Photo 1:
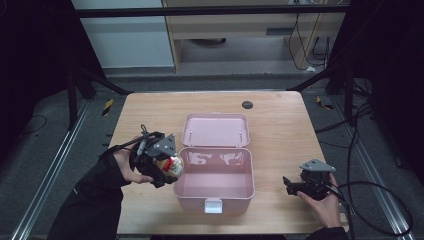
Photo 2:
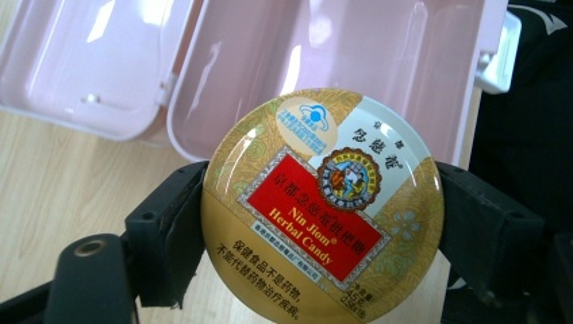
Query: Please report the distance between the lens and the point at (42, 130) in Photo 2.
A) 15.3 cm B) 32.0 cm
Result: B
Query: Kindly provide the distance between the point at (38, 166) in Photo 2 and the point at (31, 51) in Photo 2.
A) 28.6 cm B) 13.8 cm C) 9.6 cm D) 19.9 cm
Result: B
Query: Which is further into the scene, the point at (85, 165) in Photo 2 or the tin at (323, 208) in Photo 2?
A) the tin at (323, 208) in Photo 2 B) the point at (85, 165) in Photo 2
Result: B
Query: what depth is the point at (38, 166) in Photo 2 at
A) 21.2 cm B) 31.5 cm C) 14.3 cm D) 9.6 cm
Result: B
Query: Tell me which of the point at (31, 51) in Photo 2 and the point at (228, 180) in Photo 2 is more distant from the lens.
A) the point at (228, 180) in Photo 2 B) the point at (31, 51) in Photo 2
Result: B
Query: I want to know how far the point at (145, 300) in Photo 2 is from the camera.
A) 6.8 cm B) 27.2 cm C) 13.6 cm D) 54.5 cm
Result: A
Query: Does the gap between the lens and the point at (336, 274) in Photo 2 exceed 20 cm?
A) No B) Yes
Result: A
